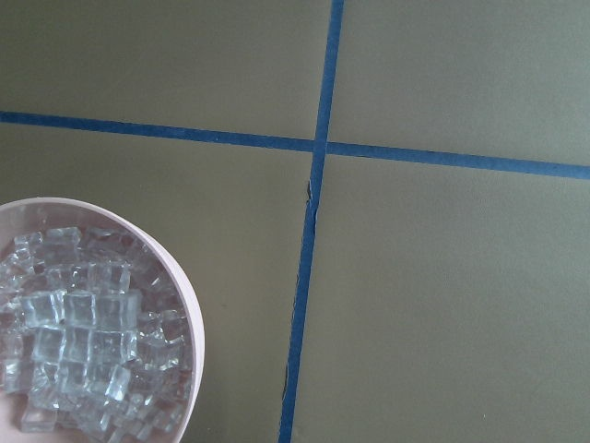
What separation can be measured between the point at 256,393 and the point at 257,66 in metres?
0.274

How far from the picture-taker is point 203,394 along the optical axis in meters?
0.355

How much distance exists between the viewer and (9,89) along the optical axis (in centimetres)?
38.5

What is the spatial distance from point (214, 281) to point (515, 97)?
289mm

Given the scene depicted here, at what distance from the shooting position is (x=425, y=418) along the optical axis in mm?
339

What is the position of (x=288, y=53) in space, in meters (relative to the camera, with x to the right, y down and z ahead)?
(-0.007, -0.141, 0.362)

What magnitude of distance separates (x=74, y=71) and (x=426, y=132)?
0.312 meters

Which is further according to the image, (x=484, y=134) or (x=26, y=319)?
(x=484, y=134)

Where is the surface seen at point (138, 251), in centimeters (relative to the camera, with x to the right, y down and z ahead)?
(-11.5, 2.3, 31.3)

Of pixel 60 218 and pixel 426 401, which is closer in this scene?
pixel 60 218

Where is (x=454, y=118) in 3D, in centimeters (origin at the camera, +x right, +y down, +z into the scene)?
(12.9, -8.2, 34.6)

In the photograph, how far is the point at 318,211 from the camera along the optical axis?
353mm

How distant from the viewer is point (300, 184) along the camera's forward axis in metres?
0.356

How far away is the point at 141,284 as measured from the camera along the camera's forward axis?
1.025ft

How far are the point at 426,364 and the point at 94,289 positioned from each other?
26.1 centimetres

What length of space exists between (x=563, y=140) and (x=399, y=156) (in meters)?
0.129

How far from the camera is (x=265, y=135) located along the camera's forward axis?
36.1cm

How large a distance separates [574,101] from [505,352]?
0.206 m

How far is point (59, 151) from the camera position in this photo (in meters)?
0.378

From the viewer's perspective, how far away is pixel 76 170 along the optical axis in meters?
0.375
